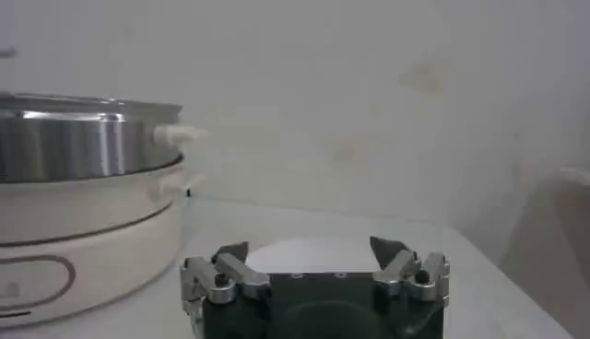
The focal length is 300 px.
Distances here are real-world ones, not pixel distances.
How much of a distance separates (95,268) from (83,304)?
41 mm

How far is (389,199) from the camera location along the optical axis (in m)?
0.68

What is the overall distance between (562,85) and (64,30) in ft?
3.61

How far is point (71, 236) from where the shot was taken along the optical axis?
0.29 meters

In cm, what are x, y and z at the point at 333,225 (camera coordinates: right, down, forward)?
(7.5, 10.7, 62.7)

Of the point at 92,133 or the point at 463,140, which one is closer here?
the point at 92,133

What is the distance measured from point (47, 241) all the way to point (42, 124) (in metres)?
0.11

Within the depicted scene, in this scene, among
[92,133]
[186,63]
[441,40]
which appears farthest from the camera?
[186,63]

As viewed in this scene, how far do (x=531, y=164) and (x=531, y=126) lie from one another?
3.21 inches

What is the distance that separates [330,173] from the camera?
2.245 ft

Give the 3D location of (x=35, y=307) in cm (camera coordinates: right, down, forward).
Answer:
(-25.3, 12.9, 28.8)

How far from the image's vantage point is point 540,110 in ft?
2.03

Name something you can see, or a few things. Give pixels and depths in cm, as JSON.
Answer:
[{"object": "white plate", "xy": [304, 254], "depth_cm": 45.2}, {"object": "steamer", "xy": [83, 143], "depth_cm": 28.0}]

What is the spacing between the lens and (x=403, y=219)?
0.69m

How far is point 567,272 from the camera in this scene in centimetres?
67.8

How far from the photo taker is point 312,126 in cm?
67.0

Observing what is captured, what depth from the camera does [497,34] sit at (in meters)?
0.59

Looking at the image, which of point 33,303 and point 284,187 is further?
point 284,187
